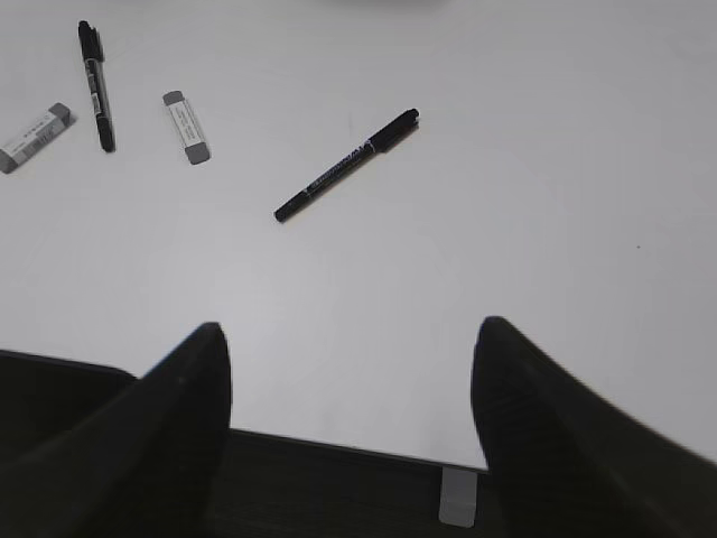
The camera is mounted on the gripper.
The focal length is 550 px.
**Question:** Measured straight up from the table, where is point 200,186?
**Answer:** Its height is 0.000 meters.

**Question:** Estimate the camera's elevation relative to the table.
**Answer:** The camera is at 0.328 meters.

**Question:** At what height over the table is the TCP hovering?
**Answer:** I'd estimate 0.209 meters.

